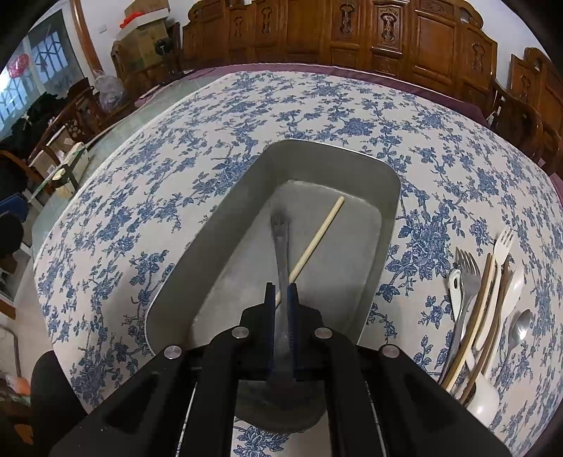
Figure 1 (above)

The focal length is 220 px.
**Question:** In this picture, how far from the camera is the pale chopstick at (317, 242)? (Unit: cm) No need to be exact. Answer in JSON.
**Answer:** {"value_cm": 19}

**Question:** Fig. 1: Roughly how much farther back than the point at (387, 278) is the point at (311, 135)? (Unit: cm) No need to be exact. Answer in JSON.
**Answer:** {"value_cm": 12}

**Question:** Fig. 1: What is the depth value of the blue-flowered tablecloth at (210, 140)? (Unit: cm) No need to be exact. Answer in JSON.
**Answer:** {"value_cm": 31}

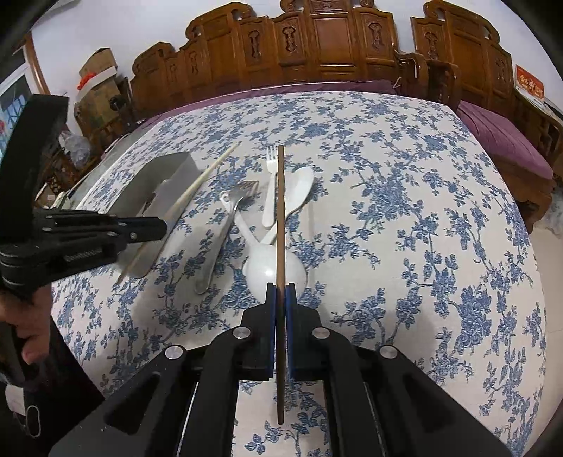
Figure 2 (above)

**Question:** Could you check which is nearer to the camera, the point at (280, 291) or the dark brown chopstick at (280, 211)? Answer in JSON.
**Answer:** {"value": "point at (280, 291)"}

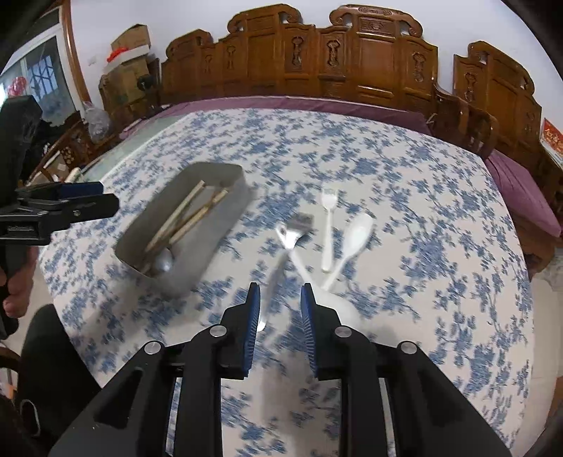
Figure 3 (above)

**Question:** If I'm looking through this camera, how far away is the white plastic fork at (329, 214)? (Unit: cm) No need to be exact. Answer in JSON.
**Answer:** {"value_cm": 30}

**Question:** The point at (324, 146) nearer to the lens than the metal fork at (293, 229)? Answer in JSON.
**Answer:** {"value": false}

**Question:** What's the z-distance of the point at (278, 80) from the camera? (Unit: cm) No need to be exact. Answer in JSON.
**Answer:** {"value_cm": 109}

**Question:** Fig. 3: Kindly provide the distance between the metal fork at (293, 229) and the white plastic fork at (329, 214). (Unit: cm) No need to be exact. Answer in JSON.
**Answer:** {"value_cm": 6}

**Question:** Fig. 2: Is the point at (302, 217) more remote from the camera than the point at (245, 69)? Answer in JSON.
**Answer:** {"value": false}

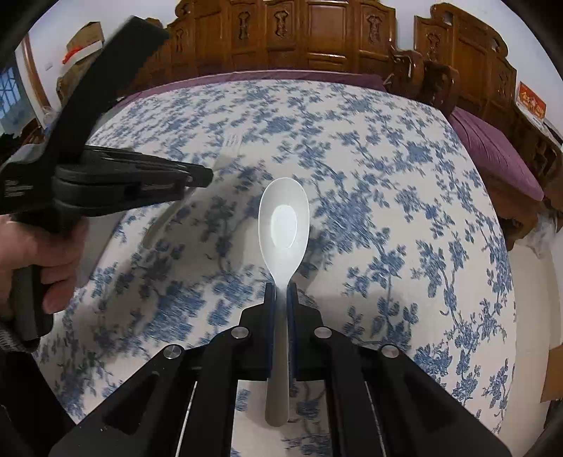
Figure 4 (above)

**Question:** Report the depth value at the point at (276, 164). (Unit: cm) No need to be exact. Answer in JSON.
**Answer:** {"value_cm": 27}

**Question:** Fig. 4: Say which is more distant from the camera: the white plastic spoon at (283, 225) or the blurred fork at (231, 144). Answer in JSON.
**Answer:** {"value": "blurred fork"}

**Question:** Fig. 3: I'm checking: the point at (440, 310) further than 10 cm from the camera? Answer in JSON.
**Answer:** {"value": true}

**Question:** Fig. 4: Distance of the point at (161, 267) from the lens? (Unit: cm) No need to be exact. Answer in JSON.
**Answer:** {"value_cm": 20}

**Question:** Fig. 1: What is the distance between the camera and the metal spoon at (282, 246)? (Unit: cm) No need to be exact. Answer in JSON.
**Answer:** {"value_cm": 19}

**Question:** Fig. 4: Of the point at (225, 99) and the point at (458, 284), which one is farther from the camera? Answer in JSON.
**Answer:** {"value": "point at (225, 99)"}

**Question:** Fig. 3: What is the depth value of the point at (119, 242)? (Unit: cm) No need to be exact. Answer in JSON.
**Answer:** {"value_cm": 24}

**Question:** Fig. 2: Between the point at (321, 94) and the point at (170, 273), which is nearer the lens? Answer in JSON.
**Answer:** {"value": "point at (170, 273)"}

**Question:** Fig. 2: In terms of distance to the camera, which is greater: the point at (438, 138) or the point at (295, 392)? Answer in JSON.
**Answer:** {"value": "point at (438, 138)"}

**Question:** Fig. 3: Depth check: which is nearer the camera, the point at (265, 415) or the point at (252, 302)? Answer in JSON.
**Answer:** {"value": "point at (252, 302)"}

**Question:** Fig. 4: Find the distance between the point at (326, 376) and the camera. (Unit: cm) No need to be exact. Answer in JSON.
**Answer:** {"value_cm": 6}

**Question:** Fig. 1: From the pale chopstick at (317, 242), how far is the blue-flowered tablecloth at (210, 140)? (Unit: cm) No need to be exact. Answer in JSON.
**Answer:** {"value_cm": 24}

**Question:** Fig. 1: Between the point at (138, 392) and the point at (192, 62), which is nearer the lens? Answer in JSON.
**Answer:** {"value": "point at (138, 392)"}

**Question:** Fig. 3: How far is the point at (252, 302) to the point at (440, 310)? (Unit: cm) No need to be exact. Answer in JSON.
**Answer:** {"value_cm": 23}

